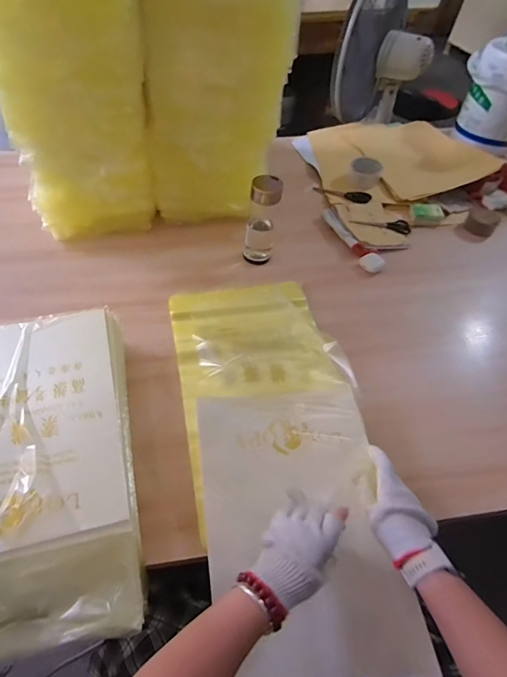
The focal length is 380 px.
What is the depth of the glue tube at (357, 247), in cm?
95.4
